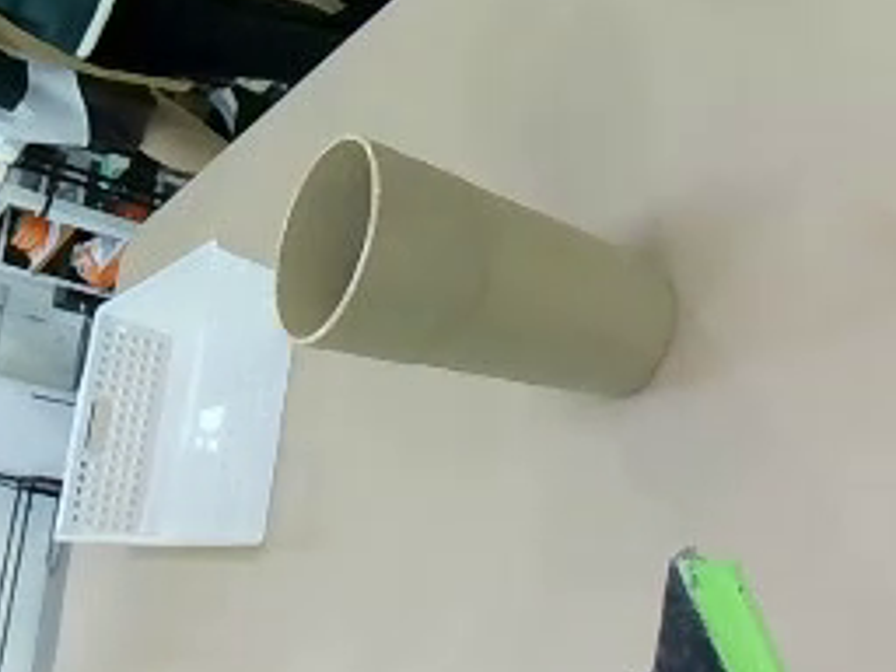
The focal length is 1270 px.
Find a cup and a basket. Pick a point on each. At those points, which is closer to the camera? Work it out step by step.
Cup: pixel (470, 278), depth ≈ 48.0 cm
Basket: pixel (117, 418), depth ≈ 104.5 cm
Compare the depths: 48.0 < 104.5
Answer: cup
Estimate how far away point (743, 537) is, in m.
0.46
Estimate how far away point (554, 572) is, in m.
0.56
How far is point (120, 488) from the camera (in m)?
1.02
